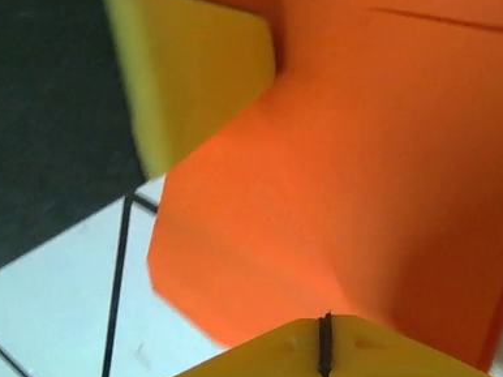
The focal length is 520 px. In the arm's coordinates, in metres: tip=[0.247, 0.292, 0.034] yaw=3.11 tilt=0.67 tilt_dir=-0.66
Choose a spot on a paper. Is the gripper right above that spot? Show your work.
Paper: at (420, 125)
Where the gripper would land: (383, 305)
Offset right in the image ≈ 0.010 m
Offset up in the image ≈ 0.039 m
Image right, in the arm's axes = (cos(yaw), sin(yaw)) = (cos(3.11), sin(3.11)) = (-1.000, 0.032)
Image up, in the arm's axes = (-sin(yaw), cos(yaw)) = (-0.032, -1.000)
Move = offset right * image right + offset up * image up = 0.010 * (-1.000, 0.032) + 0.039 * (-0.032, -1.000) = (-0.011, -0.039) m
Target = tip + move = (0.247, 0.292) + (-0.011, -0.039) = (0.236, 0.253) m
Distance to move = sqrt((-0.011)^2 + (-0.039)^2) = 0.041 m
Lined up (within 0.02 m)? 0.041 >= 0.02, so no
